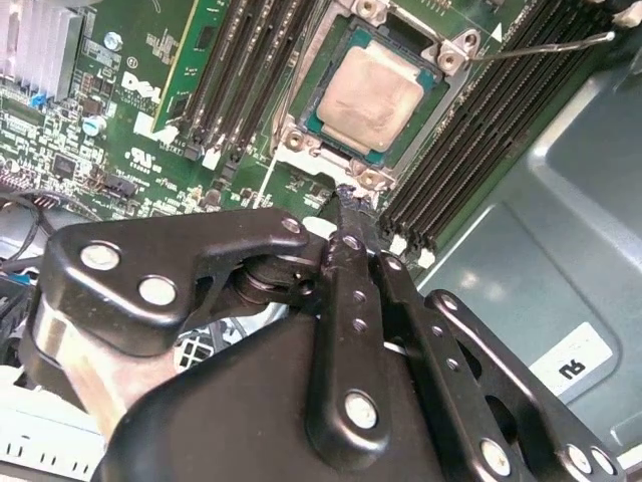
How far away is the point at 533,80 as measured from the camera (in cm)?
19.6

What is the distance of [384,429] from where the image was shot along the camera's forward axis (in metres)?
0.061

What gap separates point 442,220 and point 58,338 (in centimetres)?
20.9

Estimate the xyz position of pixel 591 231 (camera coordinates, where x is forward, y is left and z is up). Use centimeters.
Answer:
(16.2, -11.2, 0.3)

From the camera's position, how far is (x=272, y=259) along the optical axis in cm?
10.6

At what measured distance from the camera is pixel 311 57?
19.0 centimetres

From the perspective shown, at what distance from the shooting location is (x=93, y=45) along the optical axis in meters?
0.189

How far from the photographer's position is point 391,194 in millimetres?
232

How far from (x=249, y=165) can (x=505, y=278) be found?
14.6 cm

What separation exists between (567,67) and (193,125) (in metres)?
0.188

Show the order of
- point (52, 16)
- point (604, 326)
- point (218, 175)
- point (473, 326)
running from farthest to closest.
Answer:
1. point (218, 175)
2. point (52, 16)
3. point (604, 326)
4. point (473, 326)

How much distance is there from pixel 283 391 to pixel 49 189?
0.230 m

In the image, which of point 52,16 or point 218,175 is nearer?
point 52,16

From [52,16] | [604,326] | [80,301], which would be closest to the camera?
[80,301]

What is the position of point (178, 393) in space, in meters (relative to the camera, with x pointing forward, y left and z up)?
(0.058, 0.021, -0.022)

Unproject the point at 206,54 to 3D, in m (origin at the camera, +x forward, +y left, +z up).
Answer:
(0.182, 0.052, 0.085)

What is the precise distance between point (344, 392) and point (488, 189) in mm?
198

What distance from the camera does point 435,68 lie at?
7.53 inches

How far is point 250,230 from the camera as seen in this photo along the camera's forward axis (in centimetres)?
10.1

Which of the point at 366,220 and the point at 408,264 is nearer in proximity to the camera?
the point at 366,220

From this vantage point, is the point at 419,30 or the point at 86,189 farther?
the point at 86,189

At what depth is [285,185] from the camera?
0.751 feet

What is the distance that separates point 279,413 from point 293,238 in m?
0.054
